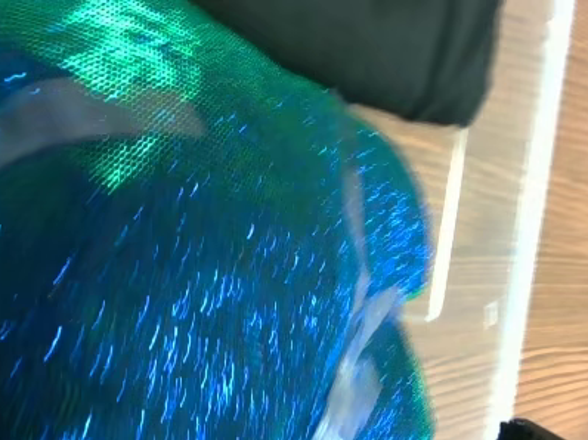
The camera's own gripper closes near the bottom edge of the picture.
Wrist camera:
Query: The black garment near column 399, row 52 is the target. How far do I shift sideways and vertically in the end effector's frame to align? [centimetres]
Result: right: 5.2 centimetres and up: 6.5 centimetres
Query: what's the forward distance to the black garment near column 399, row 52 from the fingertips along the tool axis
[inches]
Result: 5.6 inches
